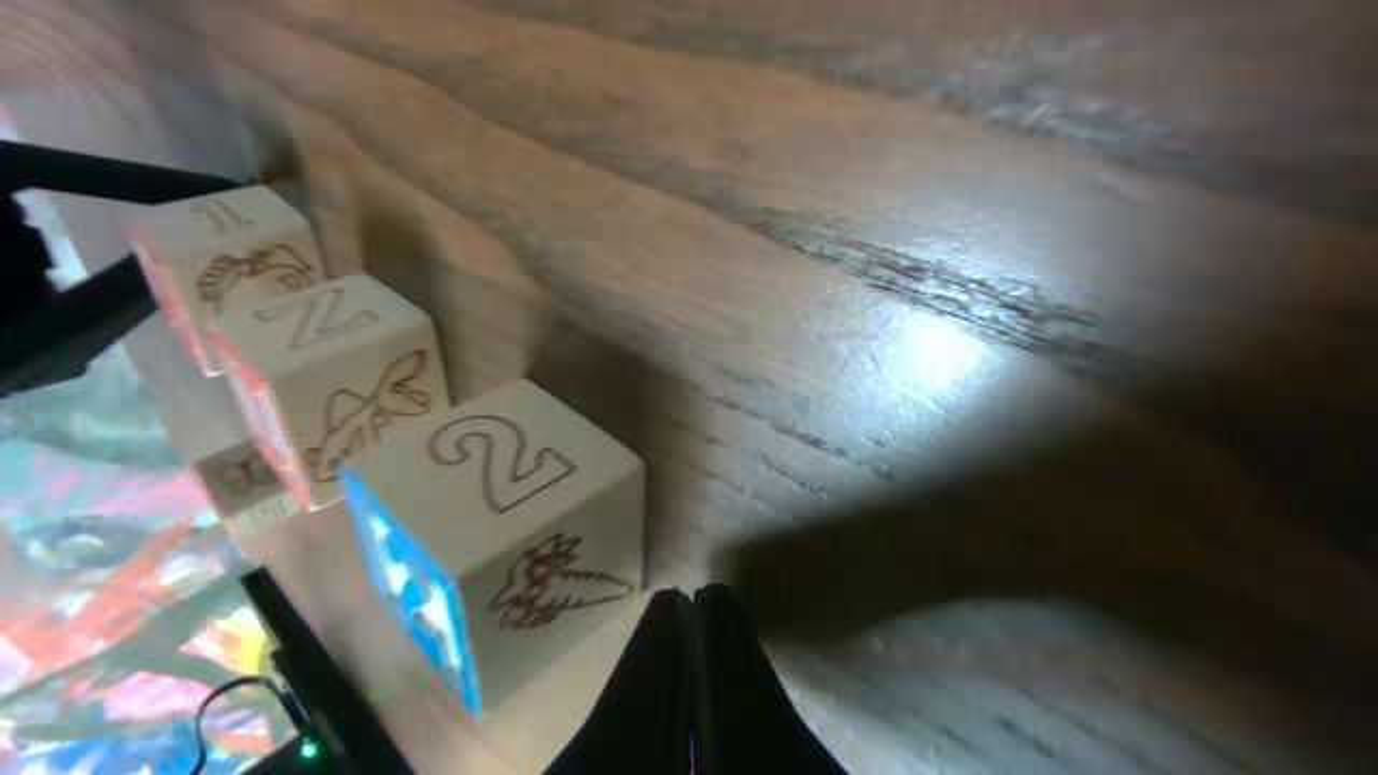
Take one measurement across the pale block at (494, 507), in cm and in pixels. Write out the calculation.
Real span: about 3.8 cm
Opposite edges: (426, 418), (586, 629)
Span in pixels = sqrt((586 - 426)^2 + (629 - 418)^2) = 265 px
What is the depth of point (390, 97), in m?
0.10
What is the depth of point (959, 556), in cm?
6.4
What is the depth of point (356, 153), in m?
0.12
